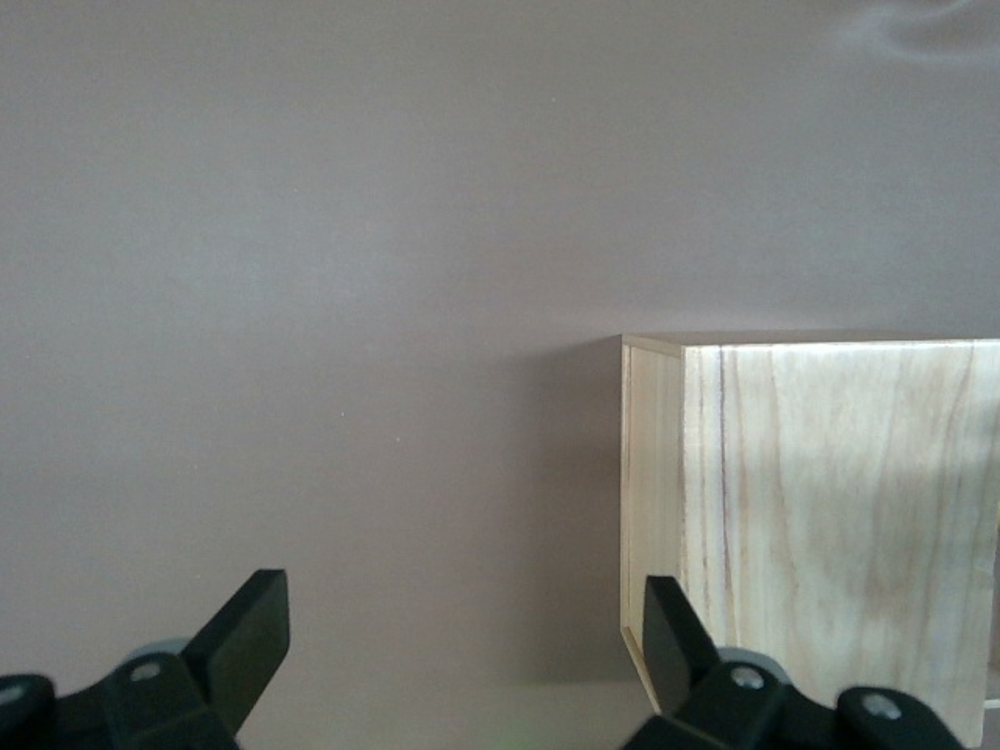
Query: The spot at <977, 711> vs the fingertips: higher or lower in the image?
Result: Lower.
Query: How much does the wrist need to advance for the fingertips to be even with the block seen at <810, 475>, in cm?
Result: 30.5 centimetres.
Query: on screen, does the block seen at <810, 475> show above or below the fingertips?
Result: Above.
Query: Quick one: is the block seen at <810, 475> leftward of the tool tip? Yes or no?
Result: No.
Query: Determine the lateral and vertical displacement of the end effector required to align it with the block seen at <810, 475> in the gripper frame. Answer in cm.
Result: Right by 24.8 centimetres, down by 3.8 centimetres.
